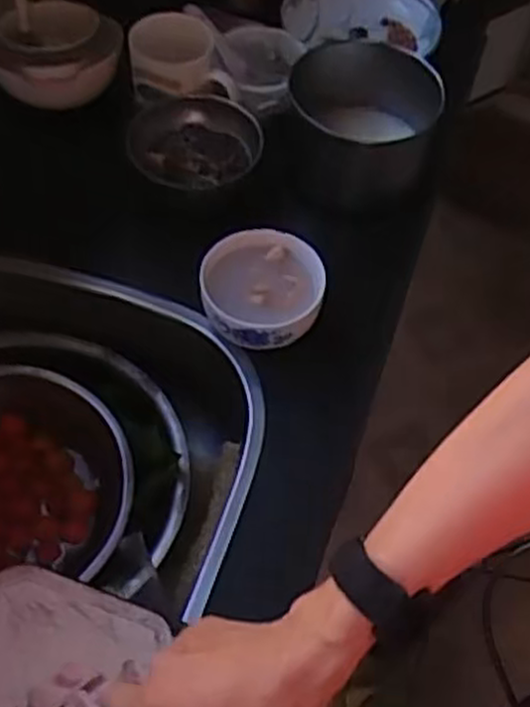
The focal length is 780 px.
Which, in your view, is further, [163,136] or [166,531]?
[163,136]

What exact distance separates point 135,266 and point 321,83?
0.256 meters

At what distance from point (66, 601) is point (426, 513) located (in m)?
0.288

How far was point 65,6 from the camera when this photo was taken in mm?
795

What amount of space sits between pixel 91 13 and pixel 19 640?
0.574 m

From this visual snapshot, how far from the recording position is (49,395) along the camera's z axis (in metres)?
0.715

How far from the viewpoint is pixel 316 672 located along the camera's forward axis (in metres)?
0.384

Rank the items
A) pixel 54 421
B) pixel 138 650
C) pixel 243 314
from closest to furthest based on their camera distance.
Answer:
pixel 138 650 → pixel 243 314 → pixel 54 421

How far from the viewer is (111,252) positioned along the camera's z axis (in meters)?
0.764

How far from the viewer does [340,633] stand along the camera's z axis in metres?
0.380

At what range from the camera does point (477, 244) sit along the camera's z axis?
193.8 centimetres

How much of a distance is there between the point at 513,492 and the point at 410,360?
1372 mm

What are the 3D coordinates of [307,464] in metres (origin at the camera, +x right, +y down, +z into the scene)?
(0.035, 0.091, 0.635)

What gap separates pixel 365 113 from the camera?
82.1 cm

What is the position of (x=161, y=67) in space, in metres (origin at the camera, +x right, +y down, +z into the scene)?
(-0.094, -0.259, 0.744)

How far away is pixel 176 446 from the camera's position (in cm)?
70.5

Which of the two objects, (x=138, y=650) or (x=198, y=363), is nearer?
(x=138, y=650)

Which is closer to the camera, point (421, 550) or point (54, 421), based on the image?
point (421, 550)

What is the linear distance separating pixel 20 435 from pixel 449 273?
51.81 inches

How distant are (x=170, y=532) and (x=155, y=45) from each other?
43.9cm

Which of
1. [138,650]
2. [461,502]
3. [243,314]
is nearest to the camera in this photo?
[461,502]

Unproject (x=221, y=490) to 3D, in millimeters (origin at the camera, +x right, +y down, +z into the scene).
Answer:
(-38, 121, 685)

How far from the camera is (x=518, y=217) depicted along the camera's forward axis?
2044 millimetres
